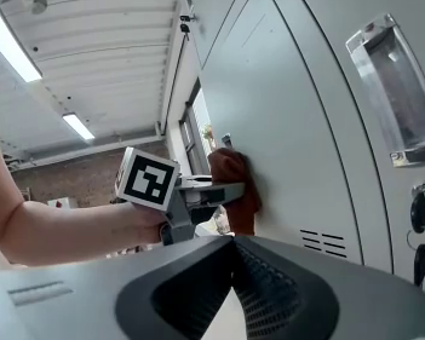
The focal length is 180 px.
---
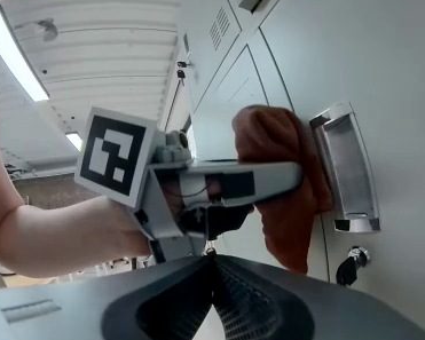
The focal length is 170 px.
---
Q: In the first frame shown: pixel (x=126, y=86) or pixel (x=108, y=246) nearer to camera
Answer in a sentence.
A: In the comparison between pixel (x=126, y=86) and pixel (x=108, y=246), the closer to the camera is pixel (x=108, y=246).
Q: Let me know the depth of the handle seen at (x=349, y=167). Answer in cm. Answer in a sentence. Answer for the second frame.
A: The z-distance from the camera to the handle seen at (x=349, y=167) is 11.6 cm.
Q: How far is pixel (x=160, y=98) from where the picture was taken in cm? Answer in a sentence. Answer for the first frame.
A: The distance from the camera to pixel (x=160, y=98) is 361.8 cm.
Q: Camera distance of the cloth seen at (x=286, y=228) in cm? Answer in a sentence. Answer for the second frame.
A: The z-distance from the camera to the cloth seen at (x=286, y=228) is 13.6 cm.
